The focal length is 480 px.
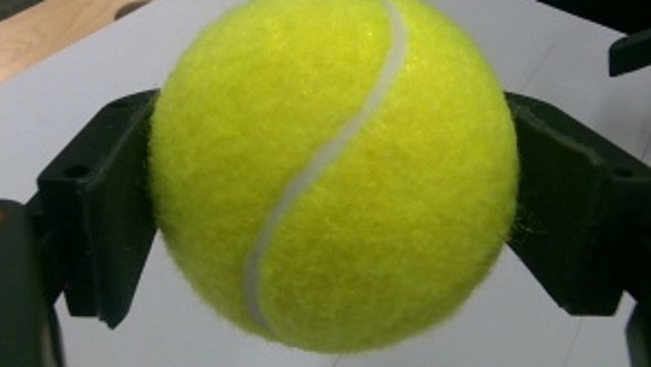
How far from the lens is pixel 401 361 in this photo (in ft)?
0.796

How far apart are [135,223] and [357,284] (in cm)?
4.3

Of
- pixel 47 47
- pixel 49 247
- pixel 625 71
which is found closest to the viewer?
pixel 49 247

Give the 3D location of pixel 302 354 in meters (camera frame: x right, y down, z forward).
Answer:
(-0.012, 0.084, 0.237)

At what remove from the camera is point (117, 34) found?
37.1 centimetres

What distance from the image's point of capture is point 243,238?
0.079 meters

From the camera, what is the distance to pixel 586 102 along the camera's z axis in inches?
15.39

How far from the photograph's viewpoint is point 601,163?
0.264ft

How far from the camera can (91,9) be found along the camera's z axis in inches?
16.89

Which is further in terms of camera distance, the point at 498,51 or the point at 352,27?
the point at 498,51

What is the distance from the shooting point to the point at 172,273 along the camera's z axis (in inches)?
9.97

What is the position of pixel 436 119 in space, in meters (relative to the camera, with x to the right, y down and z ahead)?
(0.017, -0.010, 0.077)

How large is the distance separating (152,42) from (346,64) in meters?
0.340

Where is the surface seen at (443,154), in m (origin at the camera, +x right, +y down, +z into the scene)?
(0.018, -0.005, 0.077)

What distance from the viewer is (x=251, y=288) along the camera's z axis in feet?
0.270

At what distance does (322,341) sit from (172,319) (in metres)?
0.174

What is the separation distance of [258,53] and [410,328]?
0.178 feet

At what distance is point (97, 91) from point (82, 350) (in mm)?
186

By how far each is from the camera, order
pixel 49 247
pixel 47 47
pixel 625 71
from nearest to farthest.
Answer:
pixel 49 247 < pixel 625 71 < pixel 47 47

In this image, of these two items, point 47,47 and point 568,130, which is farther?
point 47,47

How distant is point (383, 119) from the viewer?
2.91 inches

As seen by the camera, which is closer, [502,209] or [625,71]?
[502,209]

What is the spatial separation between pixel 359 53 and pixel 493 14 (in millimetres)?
436
